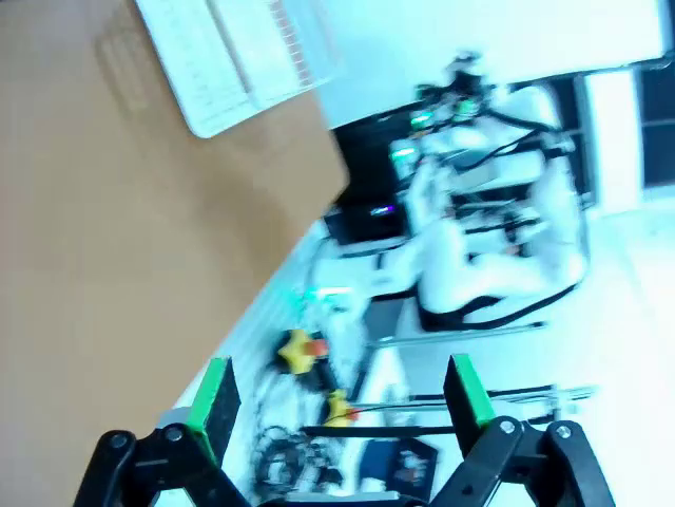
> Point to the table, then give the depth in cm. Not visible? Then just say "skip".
x=116, y=242, 42.2 cm
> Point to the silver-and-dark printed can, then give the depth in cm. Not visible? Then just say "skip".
skip
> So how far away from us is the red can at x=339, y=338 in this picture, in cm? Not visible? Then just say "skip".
skip
